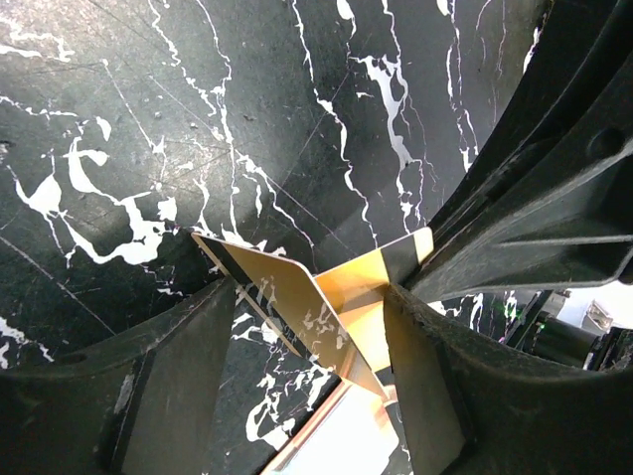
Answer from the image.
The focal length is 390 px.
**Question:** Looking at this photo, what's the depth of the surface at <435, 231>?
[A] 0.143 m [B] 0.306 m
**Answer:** A

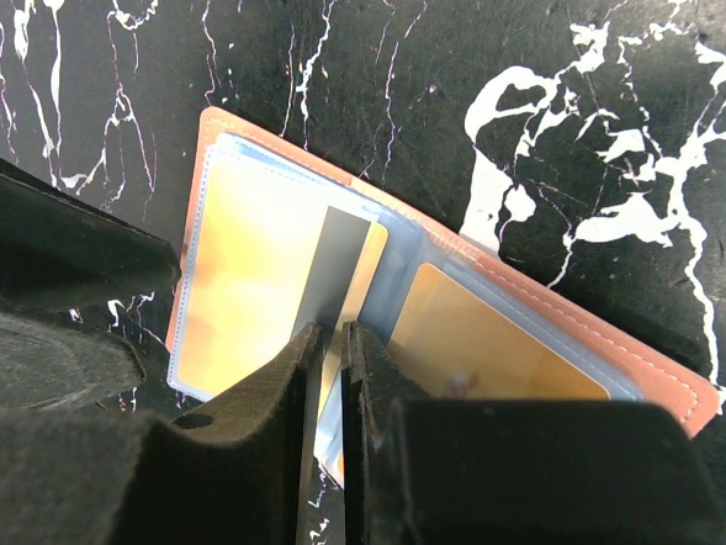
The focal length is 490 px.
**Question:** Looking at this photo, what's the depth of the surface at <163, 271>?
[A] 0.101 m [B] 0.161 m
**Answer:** B

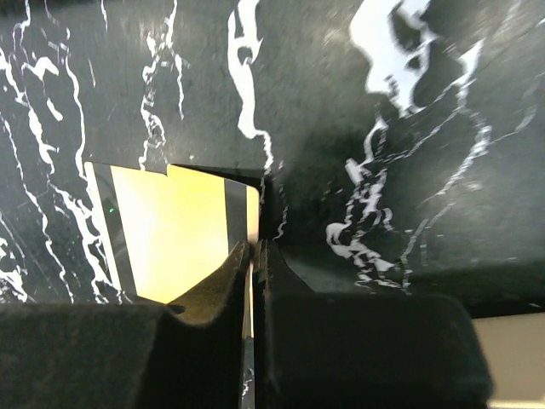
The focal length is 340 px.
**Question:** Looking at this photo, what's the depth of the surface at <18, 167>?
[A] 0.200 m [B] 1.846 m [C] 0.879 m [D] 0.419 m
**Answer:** A

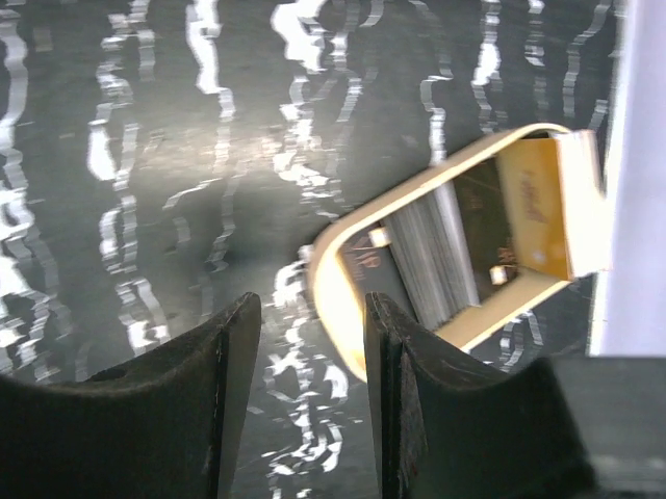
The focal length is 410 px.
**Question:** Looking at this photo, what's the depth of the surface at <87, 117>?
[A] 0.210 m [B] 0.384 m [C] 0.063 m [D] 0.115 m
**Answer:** A

